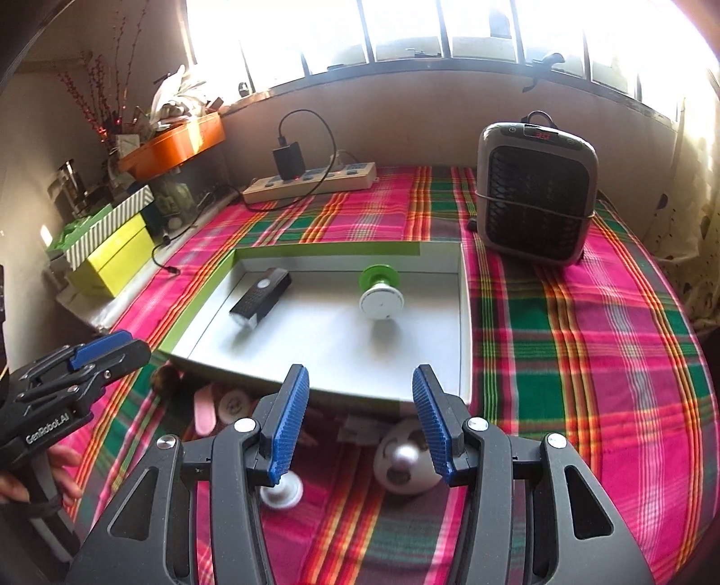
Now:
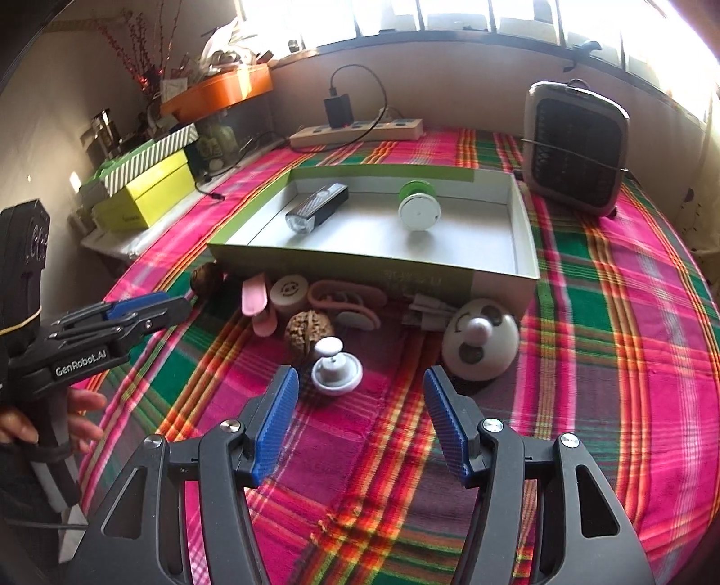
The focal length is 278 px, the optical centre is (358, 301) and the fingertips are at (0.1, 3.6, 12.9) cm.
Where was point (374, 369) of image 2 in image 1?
[315, 483]
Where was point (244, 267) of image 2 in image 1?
[195, 372]
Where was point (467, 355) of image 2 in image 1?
[394, 477]
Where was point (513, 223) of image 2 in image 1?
[461, 308]
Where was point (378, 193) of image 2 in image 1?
[323, 272]
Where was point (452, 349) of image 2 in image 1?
[381, 472]
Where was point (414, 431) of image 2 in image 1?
[352, 536]
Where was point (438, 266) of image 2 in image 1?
[363, 397]
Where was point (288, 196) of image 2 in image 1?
[235, 278]
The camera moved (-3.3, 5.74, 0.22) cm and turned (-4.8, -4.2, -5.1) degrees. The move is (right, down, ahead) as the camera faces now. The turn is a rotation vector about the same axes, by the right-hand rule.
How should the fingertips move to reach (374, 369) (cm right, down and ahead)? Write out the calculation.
Match in image 1: (315, 483)
Lens distortion: too large to triangulate
Depth by eye ≈ 14.7 cm
Right of the camera = (x − centre x) × depth ÷ focal length = (374 − 358) × 14.7 ÷ 278 = 0.8 cm
Down from the camera = (y − centre y) × depth ÷ focal length = (369 − 301) × 14.7 ÷ 278 = 3.6 cm
Offset = (right, down, depth) − fingertips = (0.8, 3.6, 14.7) − (0.1, 3.6, 12.9) = (0.7, 0.0, 1.8) cm
Between the fingers? no
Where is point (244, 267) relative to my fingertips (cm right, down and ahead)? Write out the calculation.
Match in image 1: (195, 372)
Lens distortion: too large to triangulate
Depth by eye ≈ 20.3 cm
Right of the camera ≈ -8.9 cm
Down from the camera ≈ -2.7 cm
Offset = (right, down, depth) − fingertips = (-8.9, -2.7, 20.3) − (0.1, 3.6, 12.9) = (-9.0, -6.3, 7.4) cm
Between the fingers? no
